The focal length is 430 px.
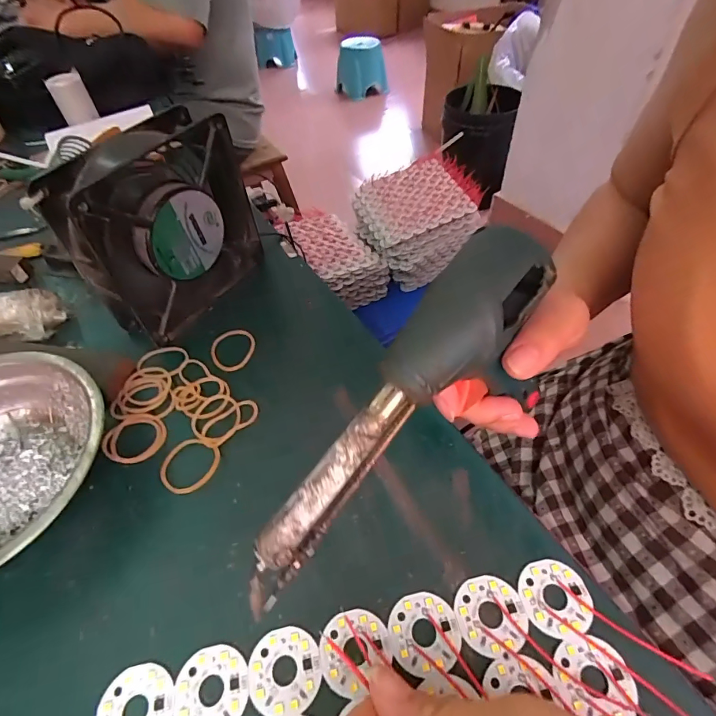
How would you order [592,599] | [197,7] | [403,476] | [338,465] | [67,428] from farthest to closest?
[197,7] > [67,428] > [403,476] > [592,599] > [338,465]

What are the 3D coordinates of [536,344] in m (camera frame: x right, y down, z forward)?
(0.086, -0.007, 0.207)

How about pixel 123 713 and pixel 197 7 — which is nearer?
pixel 123 713

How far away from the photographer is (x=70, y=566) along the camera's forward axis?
0.715 feet

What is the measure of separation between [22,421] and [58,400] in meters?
0.029

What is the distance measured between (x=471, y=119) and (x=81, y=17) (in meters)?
1.256

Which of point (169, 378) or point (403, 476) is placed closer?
point (403, 476)

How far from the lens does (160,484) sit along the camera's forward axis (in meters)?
0.241

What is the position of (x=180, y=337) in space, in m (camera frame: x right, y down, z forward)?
(-0.129, -0.016, 0.309)

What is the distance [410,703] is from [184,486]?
0.152 m

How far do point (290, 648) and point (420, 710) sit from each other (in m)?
0.065

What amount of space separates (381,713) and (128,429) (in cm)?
20.4

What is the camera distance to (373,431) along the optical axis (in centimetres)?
17.5

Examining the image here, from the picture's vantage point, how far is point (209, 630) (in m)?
0.196

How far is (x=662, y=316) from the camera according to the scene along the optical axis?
0.204 m

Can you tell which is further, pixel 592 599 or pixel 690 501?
pixel 690 501

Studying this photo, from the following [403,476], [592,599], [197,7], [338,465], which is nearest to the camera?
[338,465]

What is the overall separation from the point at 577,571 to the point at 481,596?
0.155 ft

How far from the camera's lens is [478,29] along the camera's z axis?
170.0 centimetres

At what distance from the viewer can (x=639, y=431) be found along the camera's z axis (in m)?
0.290

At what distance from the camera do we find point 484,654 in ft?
0.608

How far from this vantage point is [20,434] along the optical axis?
0.262 meters

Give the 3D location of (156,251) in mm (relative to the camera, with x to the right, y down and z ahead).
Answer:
(-129, -69, 271)
